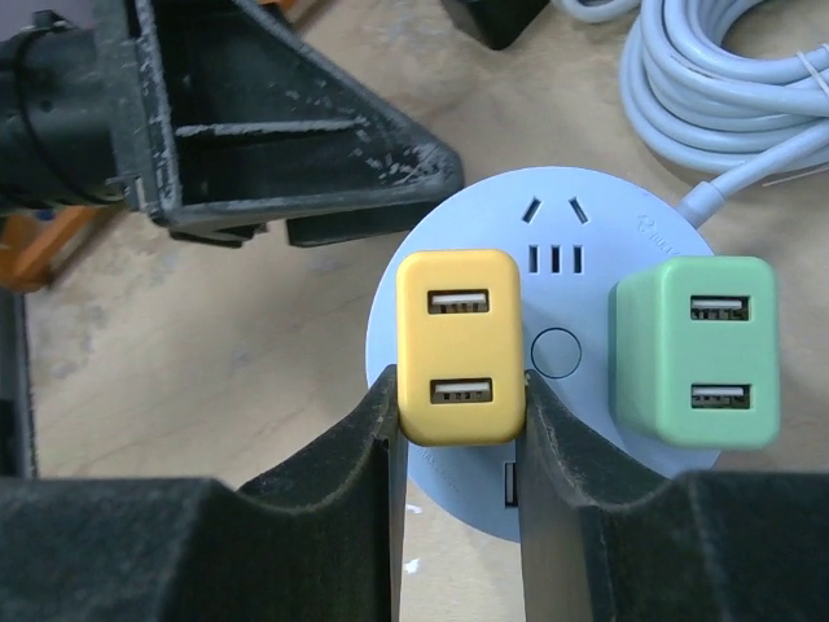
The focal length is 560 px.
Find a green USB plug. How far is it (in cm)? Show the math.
Pixel: (694, 337)
Edges: (694, 257), (694, 446)
Span in the image = 446 - 257 = 189 px
Physical span ≈ 3.8 cm
Distance = focal length · physical span / span in the image = 560 · 3.8 / 189 = 11.3 cm
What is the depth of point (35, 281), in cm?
41.8
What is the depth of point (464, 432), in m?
0.115
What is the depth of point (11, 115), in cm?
17.3
